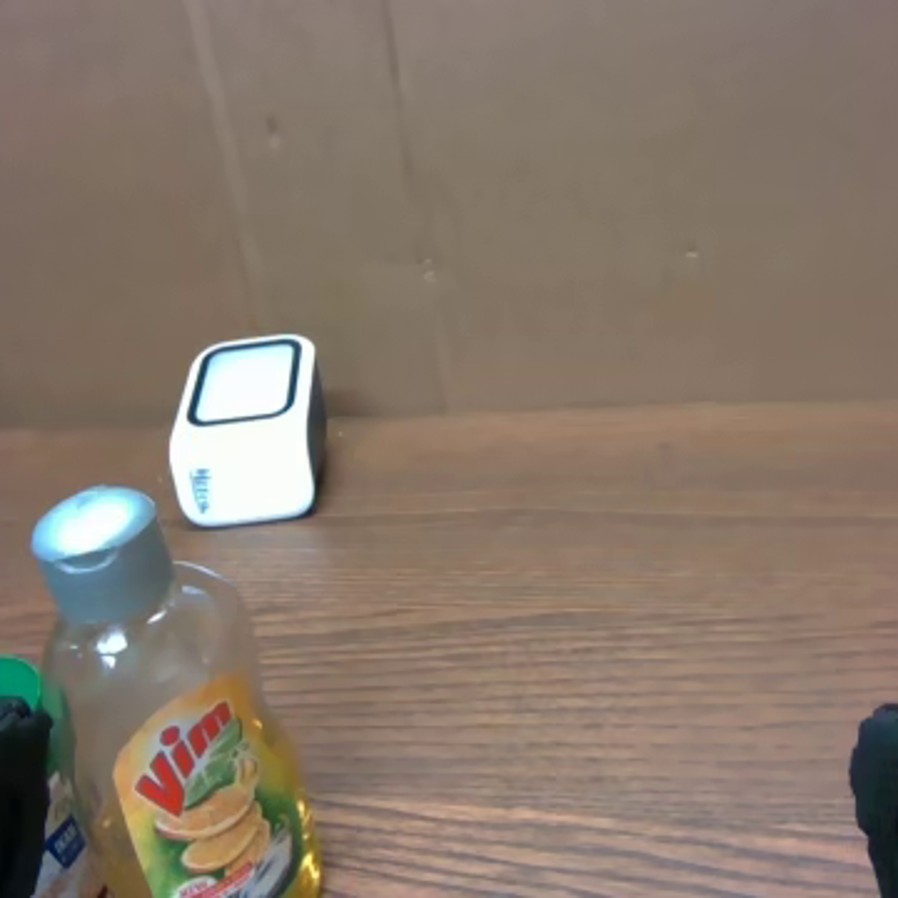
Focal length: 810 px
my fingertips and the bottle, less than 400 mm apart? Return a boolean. True
